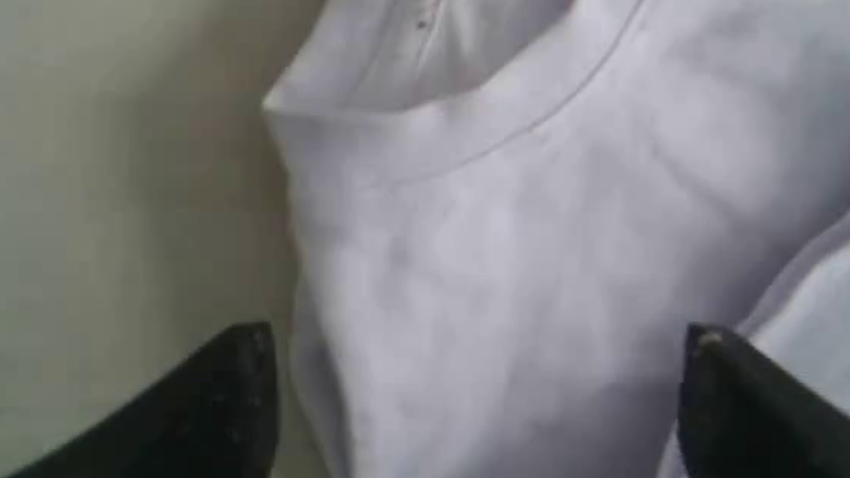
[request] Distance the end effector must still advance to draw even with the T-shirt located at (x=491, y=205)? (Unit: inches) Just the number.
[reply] 3.0
